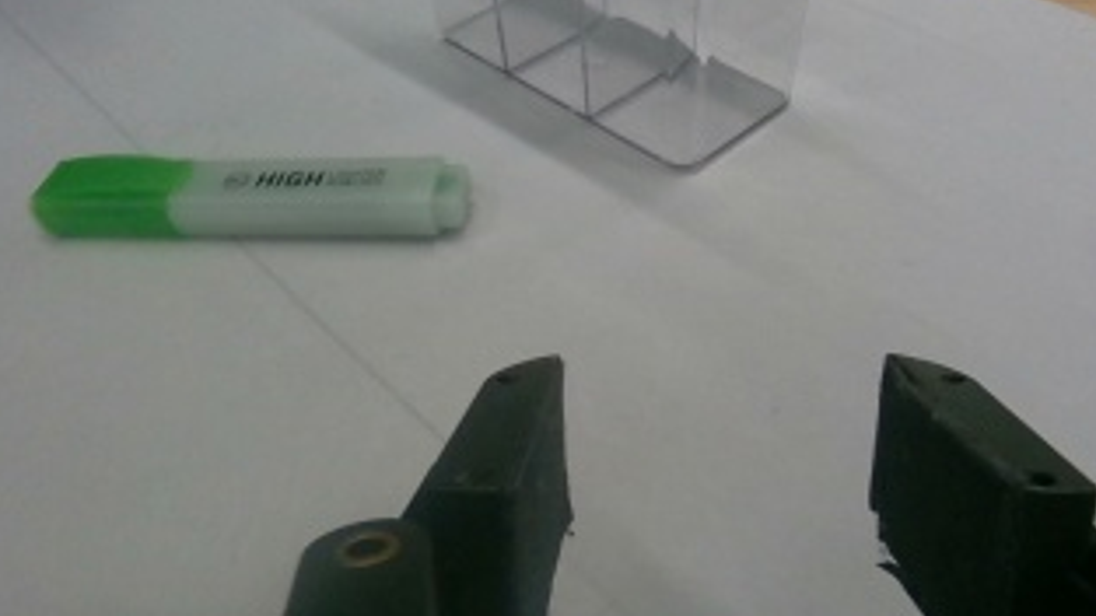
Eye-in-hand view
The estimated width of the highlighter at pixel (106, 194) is 2.2 cm.
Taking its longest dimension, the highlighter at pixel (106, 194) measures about 12.1 cm.
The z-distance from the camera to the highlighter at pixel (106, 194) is 21.3 cm.
